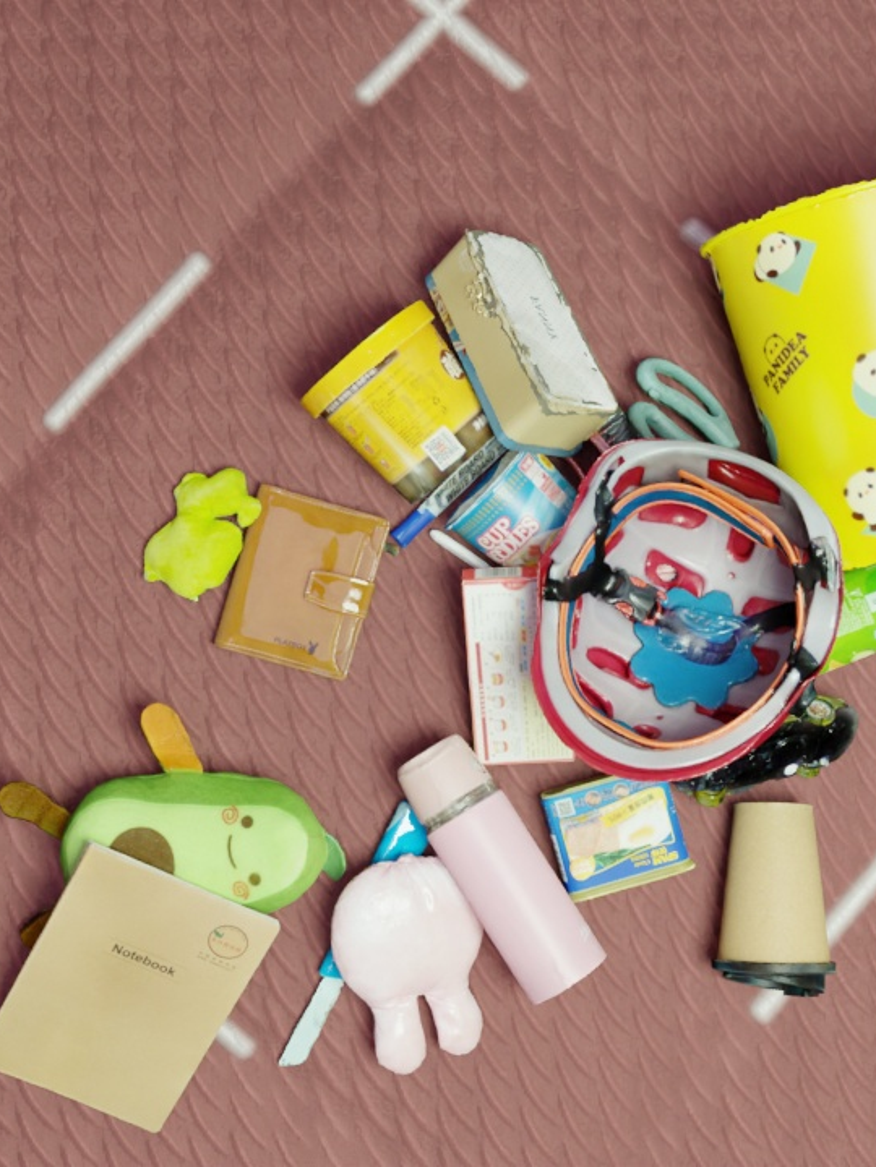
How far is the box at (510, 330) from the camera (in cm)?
110.3
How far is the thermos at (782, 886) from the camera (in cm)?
112.7
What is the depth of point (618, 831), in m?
1.103
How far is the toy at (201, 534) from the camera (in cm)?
113.0
